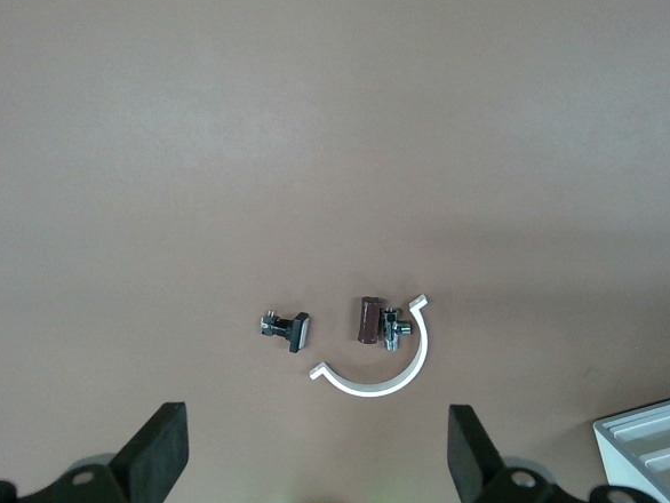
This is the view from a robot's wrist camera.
- the surface at (372, 127) camera range: 585 millimetres
- the surface at (216, 193) camera depth: 611 millimetres
- more remote of the surface at (263, 154) and the surface at (94, 482): the surface at (263, 154)
- camera-to-surface at (37, 5) distance: 578 millimetres
